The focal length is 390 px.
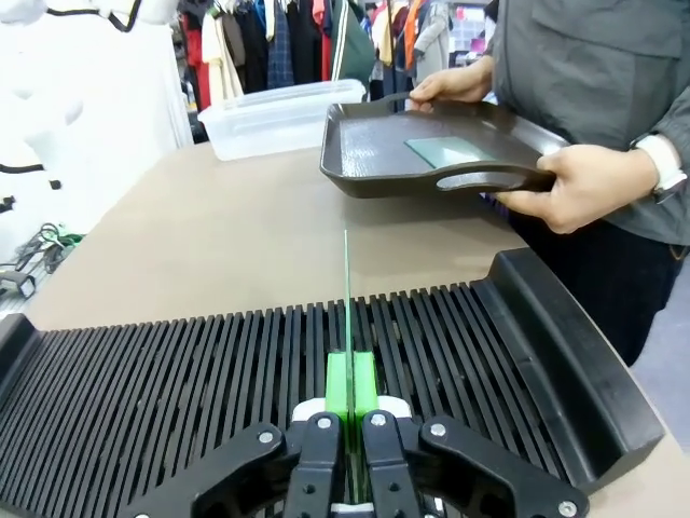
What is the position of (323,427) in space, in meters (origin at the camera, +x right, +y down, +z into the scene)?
(-0.007, 0.051, 0.117)

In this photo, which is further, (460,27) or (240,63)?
(460,27)

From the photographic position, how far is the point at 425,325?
261mm

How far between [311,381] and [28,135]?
2.941 ft

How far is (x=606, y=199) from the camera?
279 millimetres

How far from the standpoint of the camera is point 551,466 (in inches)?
6.27

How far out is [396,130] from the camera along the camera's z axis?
21.21 inches

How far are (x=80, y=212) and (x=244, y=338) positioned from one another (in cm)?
80.6

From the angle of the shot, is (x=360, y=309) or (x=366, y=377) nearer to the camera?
(x=366, y=377)

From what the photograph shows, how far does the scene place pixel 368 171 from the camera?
409mm

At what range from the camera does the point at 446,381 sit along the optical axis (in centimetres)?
22.0

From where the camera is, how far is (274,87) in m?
1.736

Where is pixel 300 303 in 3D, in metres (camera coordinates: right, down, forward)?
(-0.038, 0.030, 0.325)

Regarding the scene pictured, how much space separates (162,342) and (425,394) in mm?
198

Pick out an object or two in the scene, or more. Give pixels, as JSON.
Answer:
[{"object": "PCB", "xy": [345, 308]}]

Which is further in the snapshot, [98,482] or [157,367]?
[157,367]

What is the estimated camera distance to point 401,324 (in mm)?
266

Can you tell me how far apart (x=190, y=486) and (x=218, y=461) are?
1.3 cm
